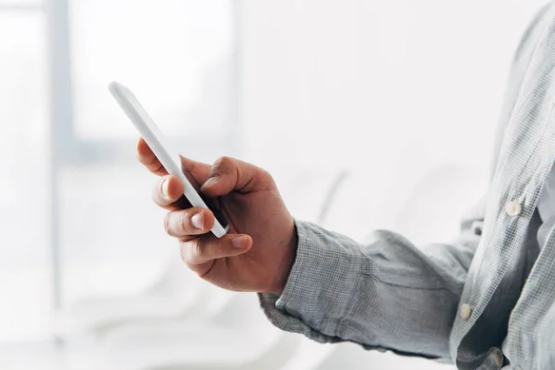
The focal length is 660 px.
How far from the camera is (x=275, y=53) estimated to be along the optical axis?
255 cm

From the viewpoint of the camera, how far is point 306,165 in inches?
96.9

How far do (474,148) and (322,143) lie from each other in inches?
42.8

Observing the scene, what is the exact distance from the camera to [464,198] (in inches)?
41.4

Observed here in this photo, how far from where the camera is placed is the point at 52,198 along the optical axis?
2447 mm

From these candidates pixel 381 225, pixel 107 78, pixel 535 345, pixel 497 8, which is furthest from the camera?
pixel 107 78

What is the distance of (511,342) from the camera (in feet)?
1.86

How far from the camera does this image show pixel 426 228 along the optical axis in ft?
3.67

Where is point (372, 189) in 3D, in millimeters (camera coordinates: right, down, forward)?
(302, 15, 2108)

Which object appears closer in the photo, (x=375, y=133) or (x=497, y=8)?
(x=497, y=8)

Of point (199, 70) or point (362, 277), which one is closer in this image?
point (362, 277)

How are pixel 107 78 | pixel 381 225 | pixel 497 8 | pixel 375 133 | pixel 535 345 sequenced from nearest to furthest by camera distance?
pixel 535 345 < pixel 497 8 < pixel 381 225 < pixel 375 133 < pixel 107 78

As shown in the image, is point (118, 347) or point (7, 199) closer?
point (118, 347)

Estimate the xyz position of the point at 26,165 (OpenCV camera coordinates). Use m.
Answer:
(-0.94, -0.07, 2.49)

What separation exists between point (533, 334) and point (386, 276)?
0.16 metres

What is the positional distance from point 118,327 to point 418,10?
115 cm

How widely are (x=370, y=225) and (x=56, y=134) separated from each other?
123 centimetres

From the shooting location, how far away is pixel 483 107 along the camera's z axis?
1317 millimetres

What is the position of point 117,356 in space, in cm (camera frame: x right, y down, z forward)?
(-30, 32, 126)

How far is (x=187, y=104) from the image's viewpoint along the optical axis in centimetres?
257

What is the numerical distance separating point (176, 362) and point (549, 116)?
770mm

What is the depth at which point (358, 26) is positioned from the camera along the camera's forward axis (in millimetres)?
2297

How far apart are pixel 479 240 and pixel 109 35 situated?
2.00 meters
